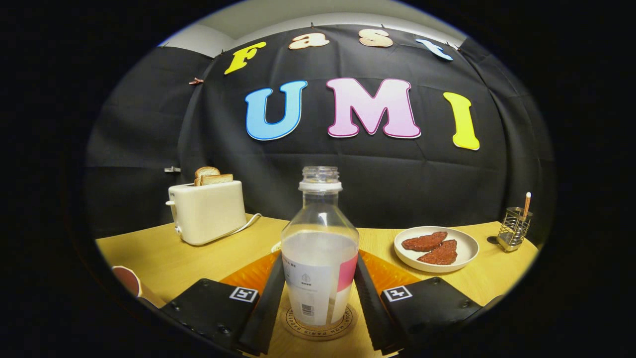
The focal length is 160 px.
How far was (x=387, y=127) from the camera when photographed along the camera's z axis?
51.5 cm

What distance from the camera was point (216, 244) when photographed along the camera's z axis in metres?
0.32

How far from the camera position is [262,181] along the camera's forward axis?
0.66m

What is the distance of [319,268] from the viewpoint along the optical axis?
9.2 cm

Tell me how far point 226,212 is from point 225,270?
21.3cm

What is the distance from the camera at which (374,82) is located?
1.642 feet

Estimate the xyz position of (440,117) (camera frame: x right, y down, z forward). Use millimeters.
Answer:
(459, -303, 453)

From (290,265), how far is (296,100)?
2.238 feet

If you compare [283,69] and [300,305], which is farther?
[283,69]

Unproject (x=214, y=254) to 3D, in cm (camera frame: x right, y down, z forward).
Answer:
(-24.0, 17.6, 27.3)

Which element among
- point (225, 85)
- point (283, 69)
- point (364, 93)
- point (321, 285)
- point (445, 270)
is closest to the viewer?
point (321, 285)

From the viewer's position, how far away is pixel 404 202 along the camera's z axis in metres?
0.53

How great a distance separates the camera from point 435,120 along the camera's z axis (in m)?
0.46

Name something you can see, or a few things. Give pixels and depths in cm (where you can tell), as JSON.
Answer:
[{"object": "wire holder", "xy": [514, 228]}, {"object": "cream toaster", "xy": [206, 211], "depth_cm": 32.1}, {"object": "wooden table", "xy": [198, 258], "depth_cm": 24.3}, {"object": "round printed coaster", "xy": [319, 333]}, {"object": "cup", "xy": [128, 281]}, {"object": "uncapped clear plastic bottle", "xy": [319, 258]}]

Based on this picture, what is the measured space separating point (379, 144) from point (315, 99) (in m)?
0.33

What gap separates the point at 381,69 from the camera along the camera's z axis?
483mm

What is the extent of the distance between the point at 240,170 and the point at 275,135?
0.823 feet

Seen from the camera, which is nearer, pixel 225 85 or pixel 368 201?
pixel 368 201
